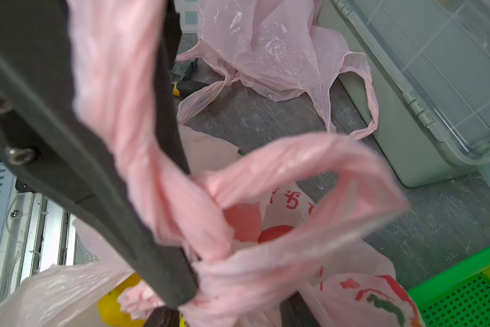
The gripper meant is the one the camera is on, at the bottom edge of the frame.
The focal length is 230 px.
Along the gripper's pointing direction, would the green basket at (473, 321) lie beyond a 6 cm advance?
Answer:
Yes
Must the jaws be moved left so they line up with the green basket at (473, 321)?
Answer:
No
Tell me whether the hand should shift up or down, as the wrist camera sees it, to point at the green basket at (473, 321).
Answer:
down
